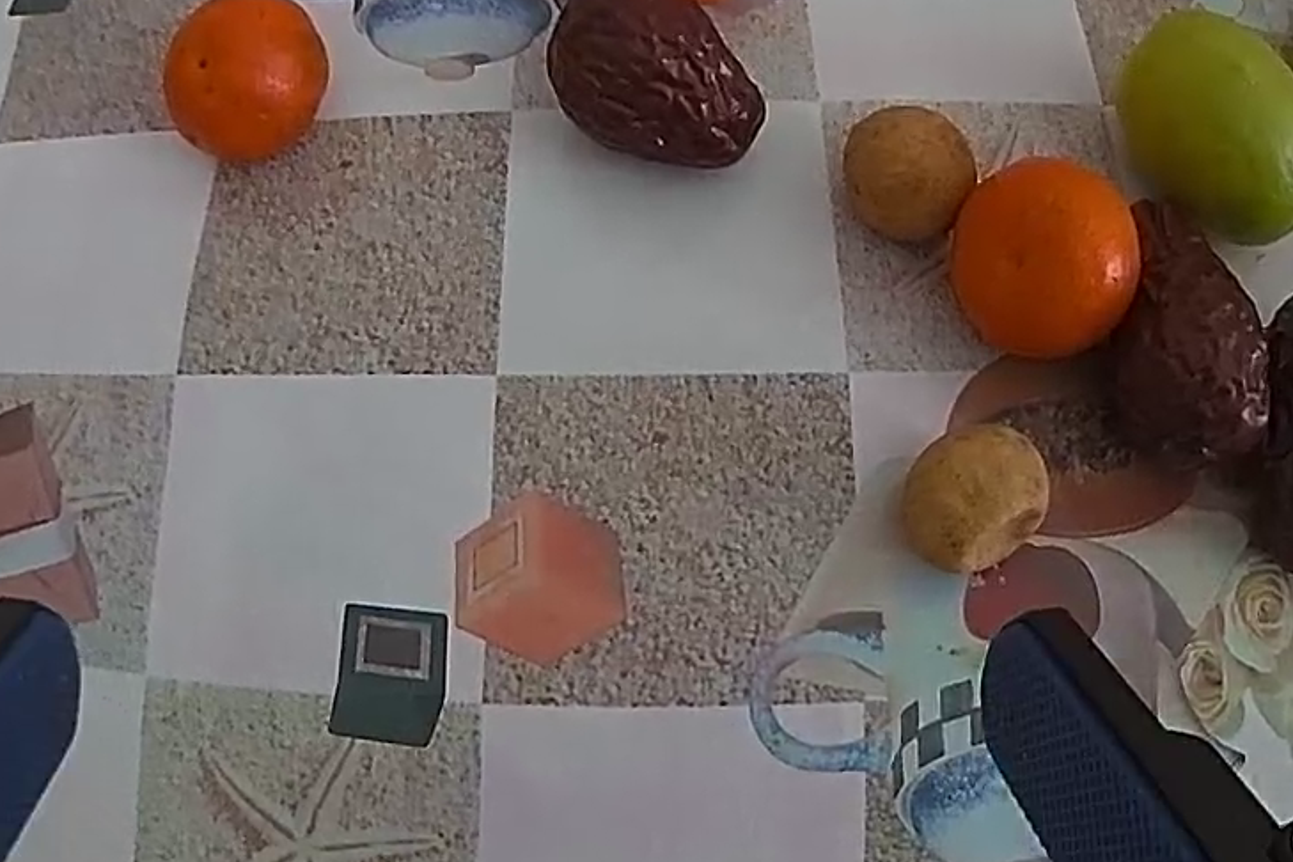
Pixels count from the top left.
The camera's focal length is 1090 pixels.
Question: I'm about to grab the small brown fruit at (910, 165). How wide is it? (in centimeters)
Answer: about 2.4 centimeters

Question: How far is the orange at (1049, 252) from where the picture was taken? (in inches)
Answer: about 6.8 inches

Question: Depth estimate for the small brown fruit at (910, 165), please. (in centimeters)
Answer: about 19.0 centimeters

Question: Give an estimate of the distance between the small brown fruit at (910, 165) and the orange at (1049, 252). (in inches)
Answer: about 1.2 inches

